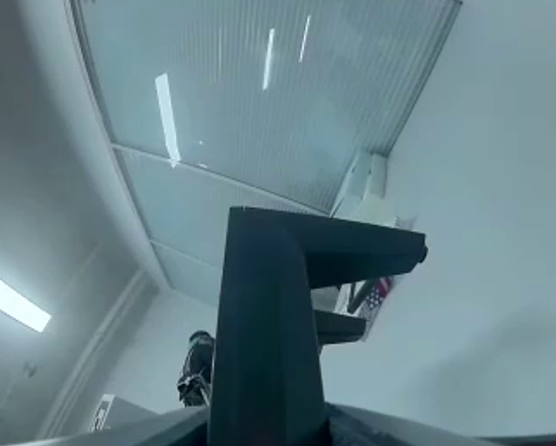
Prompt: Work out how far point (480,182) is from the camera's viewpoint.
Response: approximately 29.8 cm

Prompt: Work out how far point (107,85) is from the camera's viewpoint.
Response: approximately 128.8 cm

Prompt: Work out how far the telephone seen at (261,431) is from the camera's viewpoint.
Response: approximately 7.0 cm

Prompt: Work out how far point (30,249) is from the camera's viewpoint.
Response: approximately 175.8 cm

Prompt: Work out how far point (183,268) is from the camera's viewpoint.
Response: approximately 265.2 cm

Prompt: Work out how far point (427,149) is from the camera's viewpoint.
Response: approximately 56.9 cm

